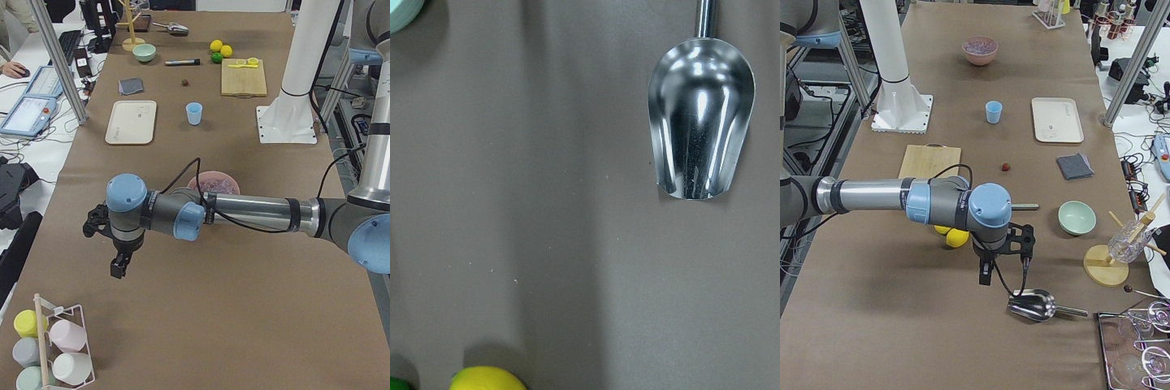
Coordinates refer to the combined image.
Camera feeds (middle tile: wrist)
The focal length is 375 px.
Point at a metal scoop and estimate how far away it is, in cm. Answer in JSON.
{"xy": [702, 138], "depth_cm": 34.6}
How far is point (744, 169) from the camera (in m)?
0.37
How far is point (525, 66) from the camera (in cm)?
38.5
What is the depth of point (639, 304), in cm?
37.7
